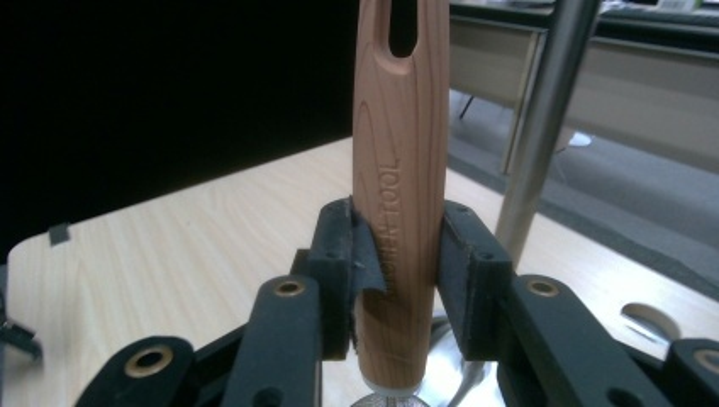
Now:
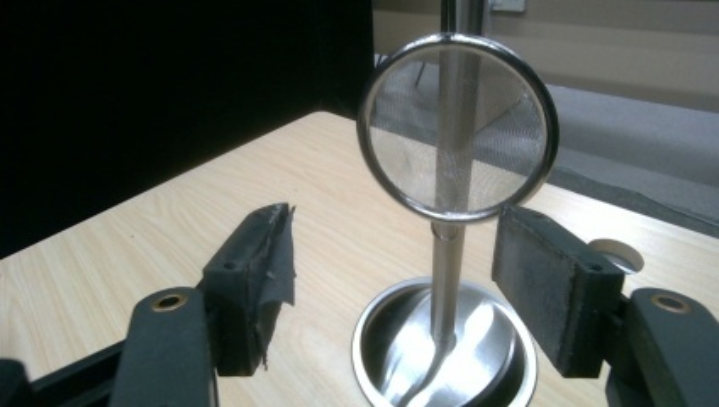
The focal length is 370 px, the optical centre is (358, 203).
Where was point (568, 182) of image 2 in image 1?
[605, 238]
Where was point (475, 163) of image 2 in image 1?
[535, 216]
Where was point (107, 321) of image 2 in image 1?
[160, 297]
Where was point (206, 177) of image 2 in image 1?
[260, 179]
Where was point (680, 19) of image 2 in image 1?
out of view
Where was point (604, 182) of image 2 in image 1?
[642, 243]
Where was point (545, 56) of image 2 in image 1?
[597, 109]
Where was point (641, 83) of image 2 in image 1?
[696, 150]
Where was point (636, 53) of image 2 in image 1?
[695, 119]
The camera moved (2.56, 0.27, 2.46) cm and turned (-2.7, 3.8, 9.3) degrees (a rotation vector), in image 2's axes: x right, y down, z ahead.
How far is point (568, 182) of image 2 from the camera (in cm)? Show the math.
In image 1: (605, 238)
Lens distortion: small
Without the rotation = (605, 238) rotated by (2.7, -3.8, -9.3) degrees = (572, 183)
Parallax in x = 572 − 568 = 4 px, too small to triangulate
Depth by eye ≈ 143.5 cm
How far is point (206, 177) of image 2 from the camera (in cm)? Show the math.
In image 1: (260, 179)
Lens distortion: small
Without the rotation = (260, 179) rotated by (2.7, -3.8, -9.3) degrees = (229, 179)
Parallax in x = 229 − 206 = 23 px
Pixels from centre = 229 − 358 = -129 px
Depth = (focal length × move right − pixels from centre × move ahead) / parallax = (370 × 2.56 − (-129) × 2.46) / 23 = (947.2 − (-317.34)) / 23 = 1264.54 / 23 = 55.0 cm
